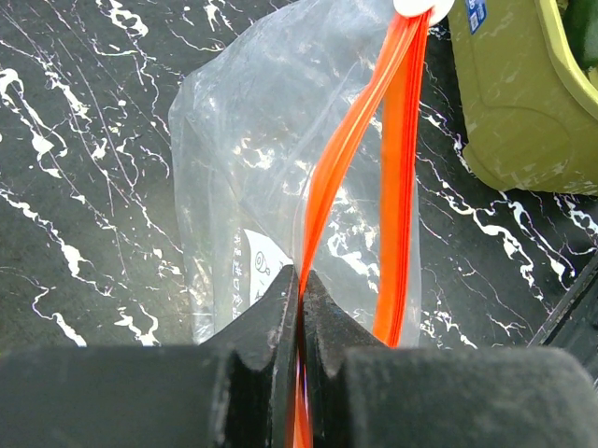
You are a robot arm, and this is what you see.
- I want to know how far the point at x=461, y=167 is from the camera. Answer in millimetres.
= 451
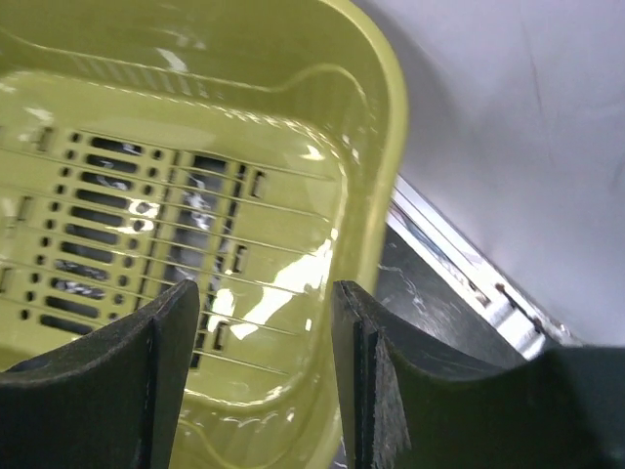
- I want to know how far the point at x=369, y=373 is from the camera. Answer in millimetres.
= 87
